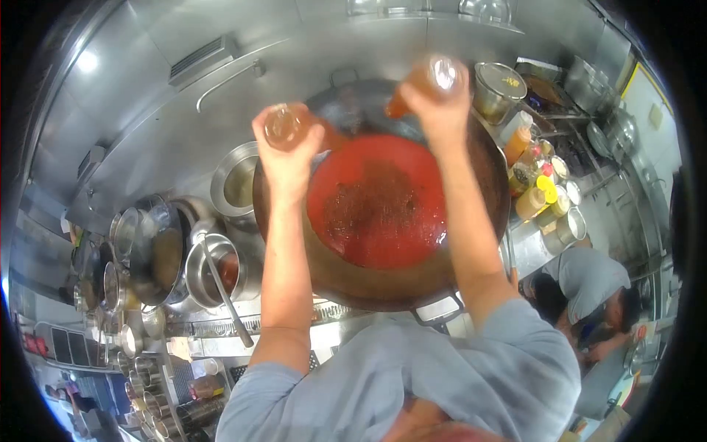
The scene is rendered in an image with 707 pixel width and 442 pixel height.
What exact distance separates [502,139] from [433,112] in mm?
783

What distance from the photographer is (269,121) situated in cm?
25.9

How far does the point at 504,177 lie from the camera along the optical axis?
0.472 m

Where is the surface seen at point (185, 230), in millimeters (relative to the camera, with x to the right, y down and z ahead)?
(-598, 26, 708)

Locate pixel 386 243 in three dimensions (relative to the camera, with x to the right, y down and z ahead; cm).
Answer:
(11.2, 5.2, 57.5)

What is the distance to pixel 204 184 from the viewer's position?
1099mm

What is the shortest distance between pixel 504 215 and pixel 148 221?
132.9cm

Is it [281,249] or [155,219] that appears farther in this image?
[155,219]

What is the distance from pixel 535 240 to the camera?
2.007 ft

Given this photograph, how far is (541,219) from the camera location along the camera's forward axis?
62.5 cm

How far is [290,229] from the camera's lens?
0.328m

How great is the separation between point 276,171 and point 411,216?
41.7cm

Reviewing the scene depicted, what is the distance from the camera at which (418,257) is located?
0.551 m

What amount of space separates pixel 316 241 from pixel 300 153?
35.4 cm

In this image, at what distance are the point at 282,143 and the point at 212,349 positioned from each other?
32.38 inches

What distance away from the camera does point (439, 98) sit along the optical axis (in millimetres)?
224

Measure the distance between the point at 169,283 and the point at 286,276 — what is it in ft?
2.427

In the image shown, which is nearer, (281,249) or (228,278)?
(281,249)

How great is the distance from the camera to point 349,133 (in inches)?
27.21

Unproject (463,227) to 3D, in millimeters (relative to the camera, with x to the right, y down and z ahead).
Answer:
(176, 5, 299)
